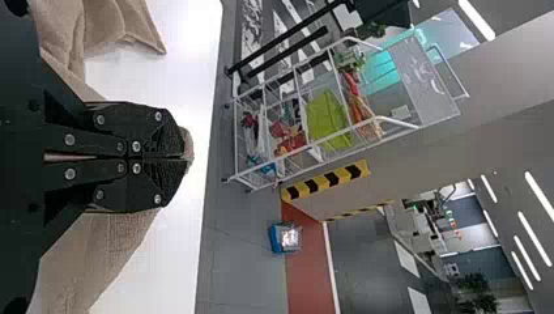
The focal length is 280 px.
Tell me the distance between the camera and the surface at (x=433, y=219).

31.3 feet

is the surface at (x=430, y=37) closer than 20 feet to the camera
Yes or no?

yes

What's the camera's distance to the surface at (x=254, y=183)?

6.7 feet

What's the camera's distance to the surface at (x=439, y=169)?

7.5 feet

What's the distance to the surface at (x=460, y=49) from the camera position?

7.5 feet

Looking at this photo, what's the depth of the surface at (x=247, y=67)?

9.3 feet

